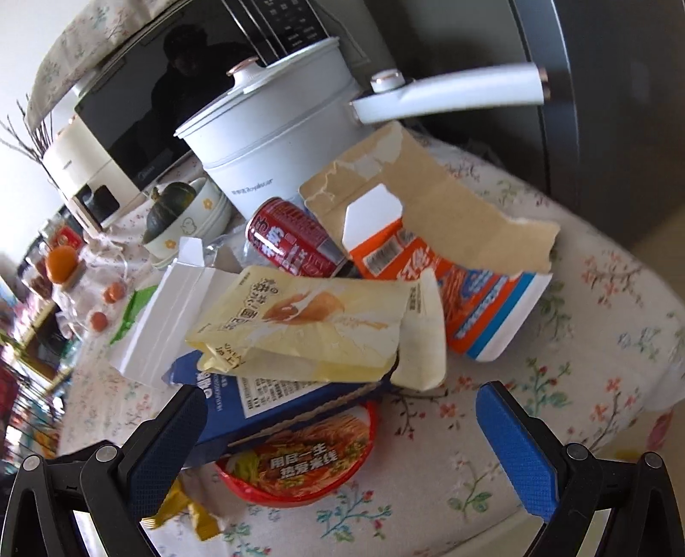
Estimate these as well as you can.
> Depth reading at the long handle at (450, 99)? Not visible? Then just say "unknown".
254 mm.
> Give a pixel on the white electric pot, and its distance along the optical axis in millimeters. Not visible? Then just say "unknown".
(278, 142), 303 mm
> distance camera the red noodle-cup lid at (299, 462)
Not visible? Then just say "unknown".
160 mm.
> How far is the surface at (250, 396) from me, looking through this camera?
163 mm.
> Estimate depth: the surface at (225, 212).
454 mm.
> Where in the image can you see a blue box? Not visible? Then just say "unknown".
(274, 398)
